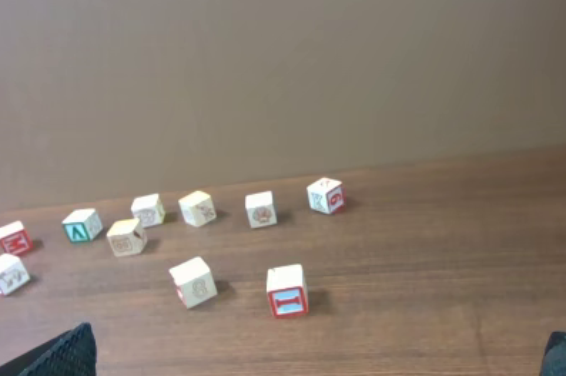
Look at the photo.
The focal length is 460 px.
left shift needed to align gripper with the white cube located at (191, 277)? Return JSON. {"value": true}
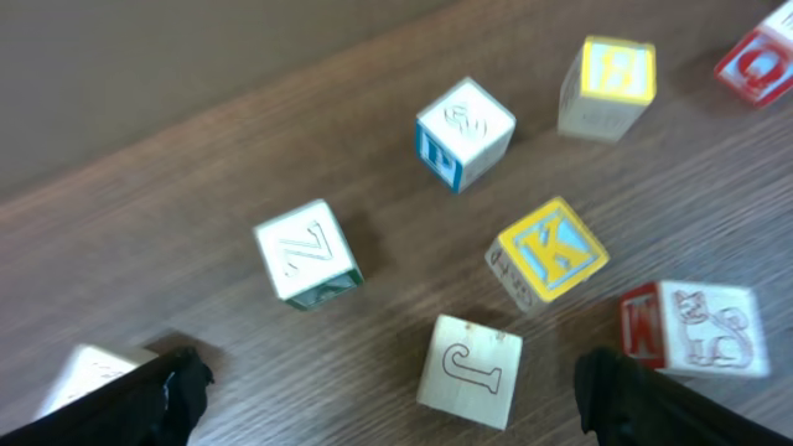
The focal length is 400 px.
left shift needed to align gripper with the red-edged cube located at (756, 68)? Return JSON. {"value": false}
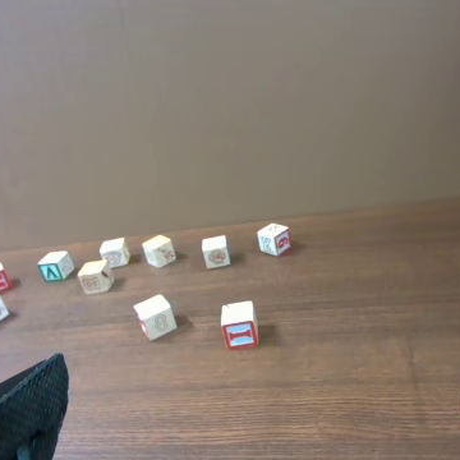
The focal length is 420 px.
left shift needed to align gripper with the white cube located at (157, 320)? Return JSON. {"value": true}
